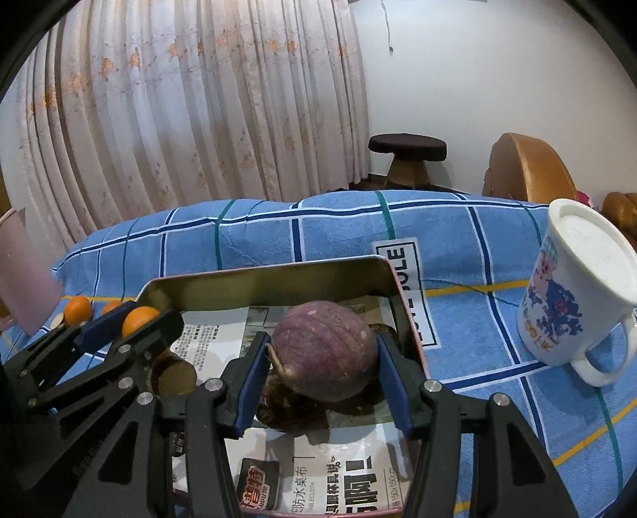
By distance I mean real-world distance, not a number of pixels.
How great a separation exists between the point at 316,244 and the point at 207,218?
11.8 centimetres

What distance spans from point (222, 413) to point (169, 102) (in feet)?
4.136

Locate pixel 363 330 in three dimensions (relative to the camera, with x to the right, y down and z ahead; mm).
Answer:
(18, 24, 101)

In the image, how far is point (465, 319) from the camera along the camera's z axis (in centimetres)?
16.5

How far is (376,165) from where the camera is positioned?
7.458 ft

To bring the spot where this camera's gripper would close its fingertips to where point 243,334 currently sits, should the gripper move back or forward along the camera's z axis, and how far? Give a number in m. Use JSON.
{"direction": "forward", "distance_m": 0.052}

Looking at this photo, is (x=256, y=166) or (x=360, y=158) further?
(x=360, y=158)

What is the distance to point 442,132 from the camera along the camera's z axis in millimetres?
1736

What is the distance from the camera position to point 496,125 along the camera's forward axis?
138.8cm

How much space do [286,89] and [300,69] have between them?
0.765ft

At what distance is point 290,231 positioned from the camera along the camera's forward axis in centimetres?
20.4

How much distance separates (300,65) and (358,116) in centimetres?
81.7

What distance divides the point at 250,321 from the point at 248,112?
51.26 inches

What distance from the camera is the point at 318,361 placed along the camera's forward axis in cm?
9.0

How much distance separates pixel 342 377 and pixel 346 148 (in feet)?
7.053

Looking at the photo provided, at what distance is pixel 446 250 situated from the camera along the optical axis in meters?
0.179

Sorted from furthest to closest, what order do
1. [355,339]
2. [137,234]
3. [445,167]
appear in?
[445,167]
[137,234]
[355,339]

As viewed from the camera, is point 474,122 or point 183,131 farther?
point 474,122

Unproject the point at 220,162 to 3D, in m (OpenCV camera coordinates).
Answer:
(-0.524, -0.583, 1.107)

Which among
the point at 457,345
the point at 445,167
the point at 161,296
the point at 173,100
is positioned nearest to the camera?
the point at 457,345

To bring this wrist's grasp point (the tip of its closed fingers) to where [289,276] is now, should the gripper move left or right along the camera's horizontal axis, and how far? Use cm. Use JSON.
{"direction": "left", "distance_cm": 2.4}

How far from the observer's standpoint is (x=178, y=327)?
0.125 meters

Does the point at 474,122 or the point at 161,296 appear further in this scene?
the point at 474,122

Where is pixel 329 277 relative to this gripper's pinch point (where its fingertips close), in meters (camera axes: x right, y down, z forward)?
(0.005, -0.034, 0.048)

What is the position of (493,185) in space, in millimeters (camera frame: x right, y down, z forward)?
(1173, -602, 1282)

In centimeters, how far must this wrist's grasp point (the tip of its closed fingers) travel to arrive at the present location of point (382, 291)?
7.4

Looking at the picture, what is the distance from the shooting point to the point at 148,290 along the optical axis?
0.172 metres
